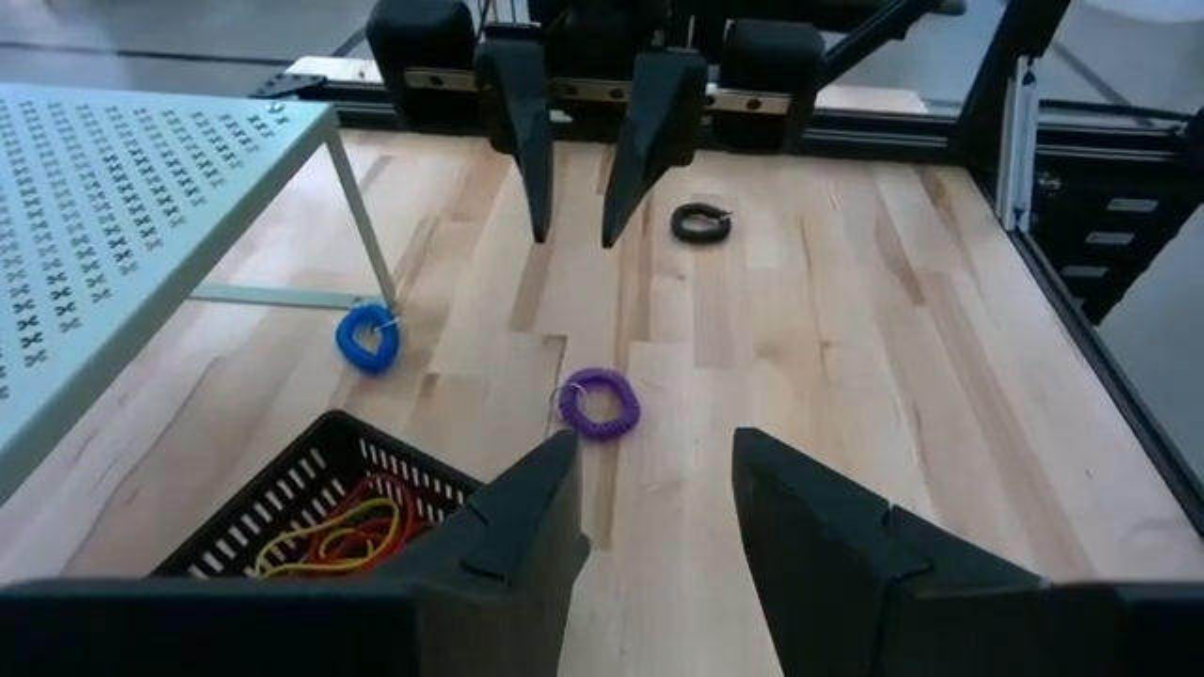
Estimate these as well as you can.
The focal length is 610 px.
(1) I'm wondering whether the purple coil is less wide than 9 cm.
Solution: yes
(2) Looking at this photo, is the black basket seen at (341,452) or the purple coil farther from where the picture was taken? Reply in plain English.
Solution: The purple coil.
